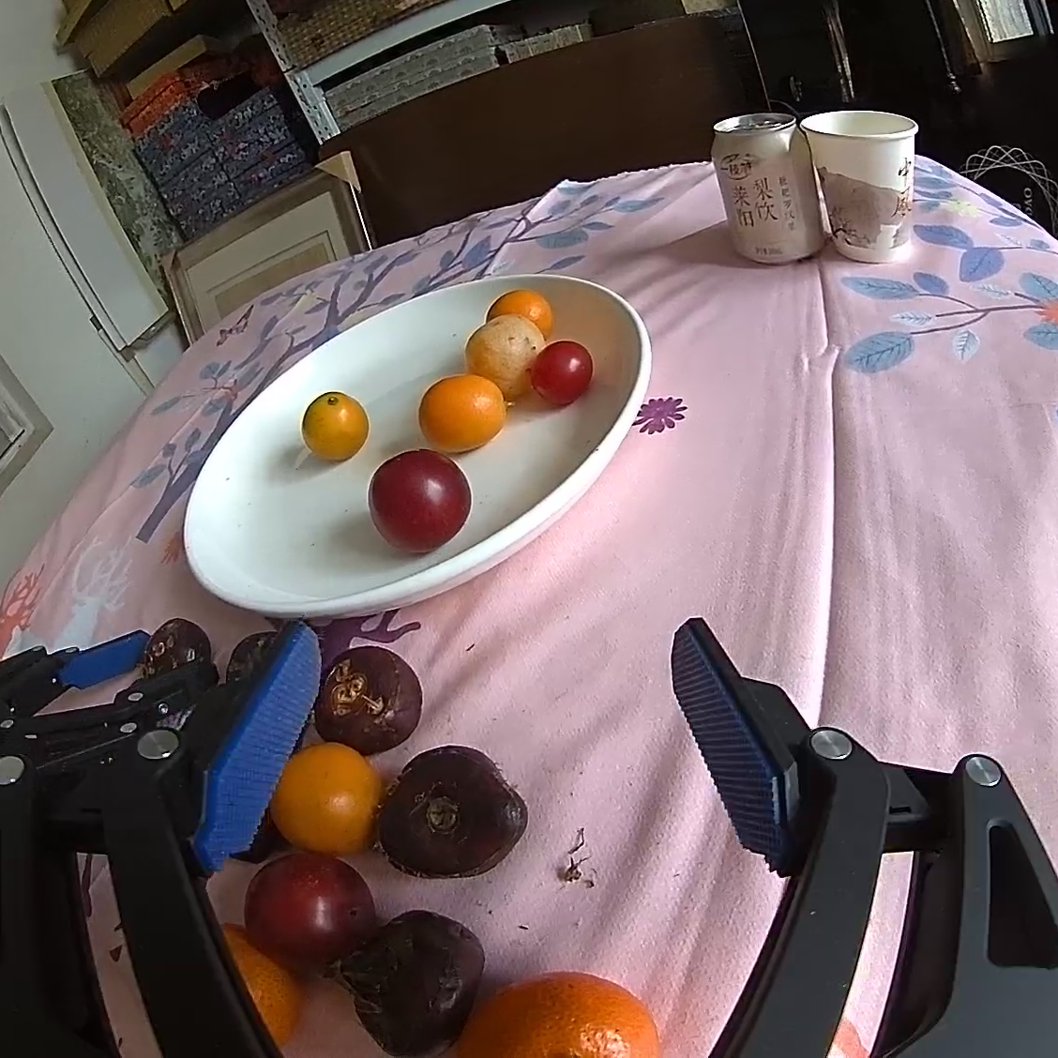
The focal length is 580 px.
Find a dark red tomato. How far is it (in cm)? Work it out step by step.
Position in the image: (418, 492)
Edges: (374, 523), (465, 477)
Size in pixels = √((465 − 374)² + (523 − 477)²) = 102 px
True size ≈ 4.1 cm
Depth = focal length × true size ÷ size in pixels = 580 × 4.1 ÷ 102 = 23.3 cm
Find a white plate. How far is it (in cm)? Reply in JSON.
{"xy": [283, 539], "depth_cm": 28.2}
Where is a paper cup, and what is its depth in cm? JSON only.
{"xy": [861, 149], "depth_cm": 23.0}
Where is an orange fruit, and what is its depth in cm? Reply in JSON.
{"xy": [324, 801], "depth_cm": 14.6}
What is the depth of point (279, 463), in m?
0.34
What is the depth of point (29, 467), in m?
1.04
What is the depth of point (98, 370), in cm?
122.5
